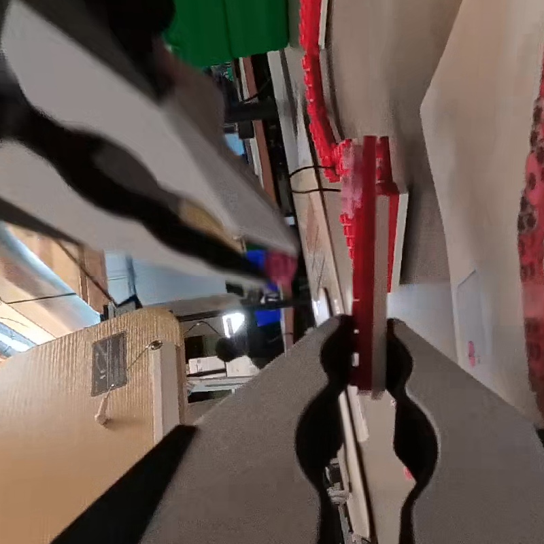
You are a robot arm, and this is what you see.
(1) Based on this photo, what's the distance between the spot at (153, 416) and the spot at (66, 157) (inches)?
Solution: 14.7 inches
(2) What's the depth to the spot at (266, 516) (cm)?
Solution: 7.4 centimeters
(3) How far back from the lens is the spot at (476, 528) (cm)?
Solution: 6.7 centimeters
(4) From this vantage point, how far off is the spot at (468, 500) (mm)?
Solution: 72 millimeters
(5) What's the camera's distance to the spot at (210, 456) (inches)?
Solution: 3.4 inches
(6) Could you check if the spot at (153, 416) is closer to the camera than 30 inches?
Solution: yes
